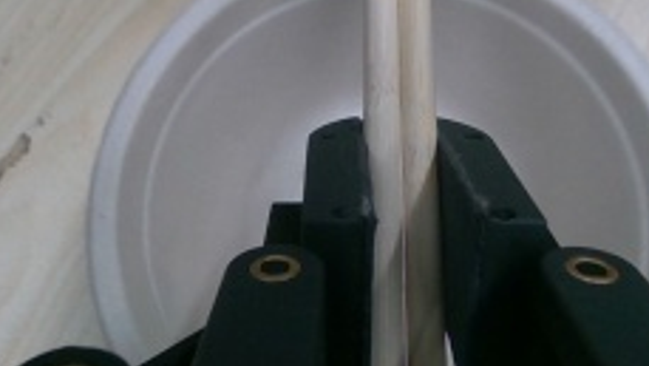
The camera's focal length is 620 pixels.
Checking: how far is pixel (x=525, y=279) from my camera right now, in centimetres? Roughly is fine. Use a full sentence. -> Pixel (x=525, y=279) lies at roughly 8 centimetres from the camera.
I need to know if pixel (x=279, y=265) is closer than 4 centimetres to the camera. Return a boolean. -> false
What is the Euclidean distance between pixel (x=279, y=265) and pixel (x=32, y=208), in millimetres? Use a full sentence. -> The vector from pixel (x=279, y=265) to pixel (x=32, y=208) has a length of 133 millimetres.
